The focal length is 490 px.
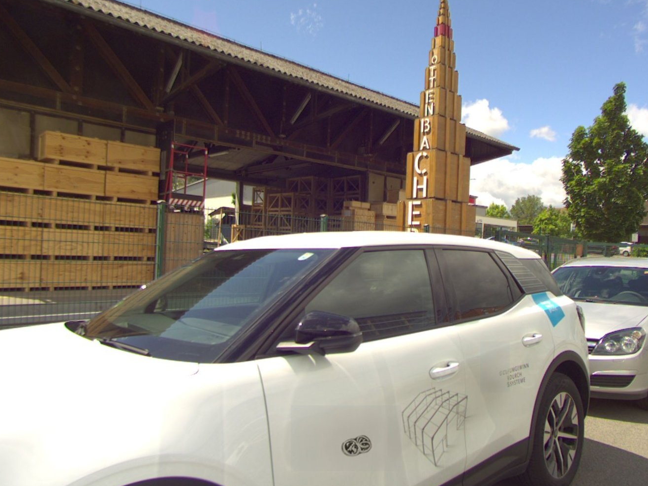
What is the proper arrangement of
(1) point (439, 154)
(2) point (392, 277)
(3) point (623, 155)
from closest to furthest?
(2) point (392, 277) < (1) point (439, 154) < (3) point (623, 155)

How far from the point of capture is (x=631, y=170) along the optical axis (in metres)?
22.8

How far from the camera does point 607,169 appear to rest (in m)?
22.6

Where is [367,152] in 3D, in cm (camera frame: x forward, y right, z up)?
(1938, 172, 344)

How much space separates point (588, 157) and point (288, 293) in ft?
80.1

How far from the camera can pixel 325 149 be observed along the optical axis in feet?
58.6

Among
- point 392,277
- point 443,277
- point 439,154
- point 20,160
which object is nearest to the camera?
point 392,277

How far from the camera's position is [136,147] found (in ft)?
40.8

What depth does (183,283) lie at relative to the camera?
2.78 m

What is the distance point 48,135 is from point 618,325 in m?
11.6

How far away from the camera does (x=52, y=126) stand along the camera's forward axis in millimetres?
11985

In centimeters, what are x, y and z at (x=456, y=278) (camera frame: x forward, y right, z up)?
(263, 71, -18)

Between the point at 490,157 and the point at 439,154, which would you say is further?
the point at 490,157

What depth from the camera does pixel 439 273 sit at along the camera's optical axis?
2519mm

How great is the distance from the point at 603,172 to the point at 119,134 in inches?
868

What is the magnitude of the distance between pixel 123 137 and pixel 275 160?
11.2 metres

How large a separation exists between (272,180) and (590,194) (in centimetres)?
1629

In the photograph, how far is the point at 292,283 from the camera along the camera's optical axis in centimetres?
354

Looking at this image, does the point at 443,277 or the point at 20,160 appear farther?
the point at 20,160

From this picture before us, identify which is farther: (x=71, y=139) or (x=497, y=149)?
(x=497, y=149)

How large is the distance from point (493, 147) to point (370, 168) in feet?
17.9

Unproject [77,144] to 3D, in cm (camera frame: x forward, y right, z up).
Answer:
(1158, -586, 226)

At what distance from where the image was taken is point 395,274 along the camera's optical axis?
2531 mm
